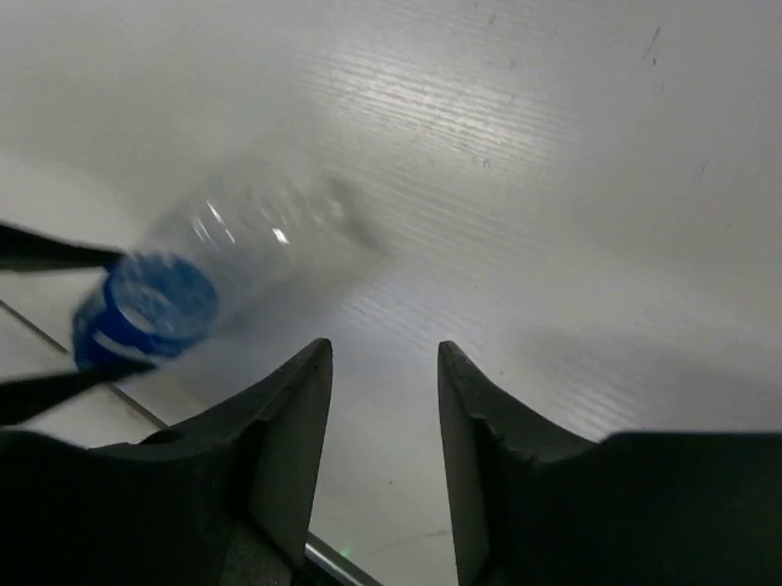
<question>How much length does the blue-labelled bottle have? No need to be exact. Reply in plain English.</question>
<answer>The span of the blue-labelled bottle along its longest direction is 6 inches.</answer>
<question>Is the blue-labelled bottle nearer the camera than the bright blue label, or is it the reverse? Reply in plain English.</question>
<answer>In this photo, of the blue-labelled bottle and the bright blue label, the one closer to the camera is the bright blue label.</answer>
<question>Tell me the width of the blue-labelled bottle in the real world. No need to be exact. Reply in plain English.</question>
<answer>To grasp the blue-labelled bottle, the gripper must open about 3 inches.</answer>
